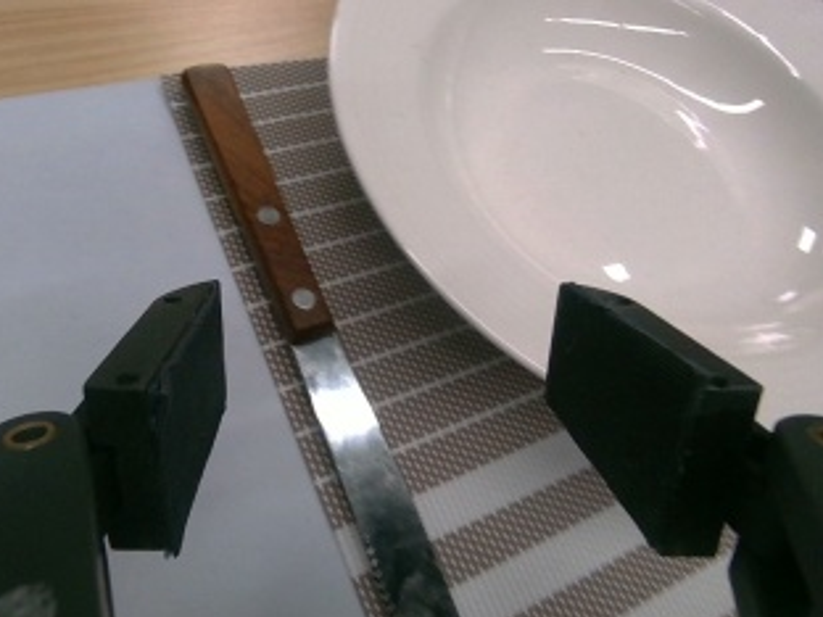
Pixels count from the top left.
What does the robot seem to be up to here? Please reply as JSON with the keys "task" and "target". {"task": "apparently reaching to pick something up", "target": "probably the knife beside the plate"}
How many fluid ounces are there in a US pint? 16 fluid ounces
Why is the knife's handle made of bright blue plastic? It isn't blue plastic; the knife has a brown wooden handle.
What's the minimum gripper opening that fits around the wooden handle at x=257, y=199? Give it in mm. 13
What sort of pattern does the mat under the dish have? Brown and white stripes
